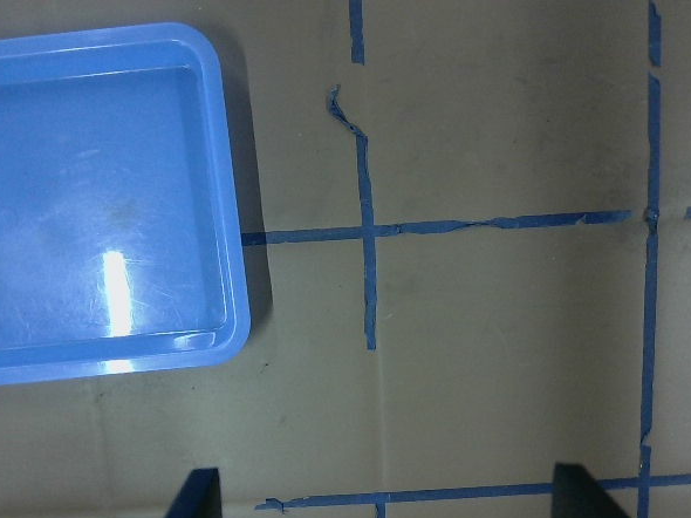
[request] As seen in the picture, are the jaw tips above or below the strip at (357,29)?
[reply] below
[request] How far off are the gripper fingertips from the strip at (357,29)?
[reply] 372 millimeters
